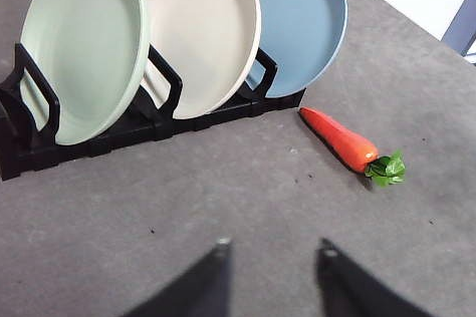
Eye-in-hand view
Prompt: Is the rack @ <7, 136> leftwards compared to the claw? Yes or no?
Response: Yes

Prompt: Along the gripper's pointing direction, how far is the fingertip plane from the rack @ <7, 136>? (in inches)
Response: Looks like 10.9 in.

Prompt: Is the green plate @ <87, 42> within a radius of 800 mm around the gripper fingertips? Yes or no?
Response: Yes

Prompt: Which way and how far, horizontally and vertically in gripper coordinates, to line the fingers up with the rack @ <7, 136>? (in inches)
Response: The gripper should go 9.4 in left and 2.0 in down.

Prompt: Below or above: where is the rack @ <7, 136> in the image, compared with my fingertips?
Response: The rack @ <7, 136> appears above the fingertips in the image.

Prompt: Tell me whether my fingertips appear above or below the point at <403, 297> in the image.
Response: In the image, the fingertips are above the point at <403, 297>.

